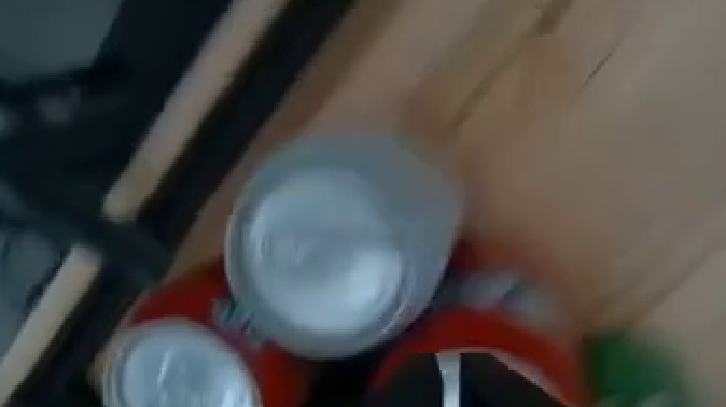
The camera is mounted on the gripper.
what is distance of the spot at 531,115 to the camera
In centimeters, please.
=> 29.0 cm
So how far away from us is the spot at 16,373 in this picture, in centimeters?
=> 36.1 cm
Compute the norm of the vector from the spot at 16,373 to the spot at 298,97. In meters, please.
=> 0.210 m
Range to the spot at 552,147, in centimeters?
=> 29.1 cm
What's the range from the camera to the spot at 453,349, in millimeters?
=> 192 mm
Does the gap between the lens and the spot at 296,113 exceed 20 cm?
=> yes
